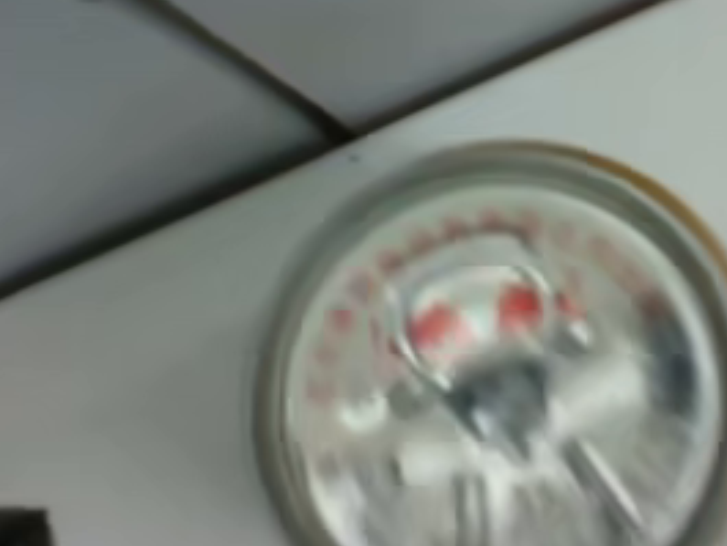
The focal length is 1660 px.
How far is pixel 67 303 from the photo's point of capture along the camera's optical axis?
266mm

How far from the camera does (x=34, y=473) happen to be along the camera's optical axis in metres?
0.265

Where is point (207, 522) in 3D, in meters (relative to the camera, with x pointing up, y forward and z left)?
(-0.037, 0.259, 0.023)

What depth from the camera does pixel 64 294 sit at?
0.873 feet

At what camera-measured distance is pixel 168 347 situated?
26.3 cm

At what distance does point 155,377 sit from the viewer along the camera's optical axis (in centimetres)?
26.2

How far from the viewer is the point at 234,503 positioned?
25.9 centimetres

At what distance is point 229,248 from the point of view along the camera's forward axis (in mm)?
265

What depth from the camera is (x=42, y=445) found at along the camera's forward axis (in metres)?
0.264

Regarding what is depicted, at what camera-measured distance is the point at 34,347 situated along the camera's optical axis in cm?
26.6
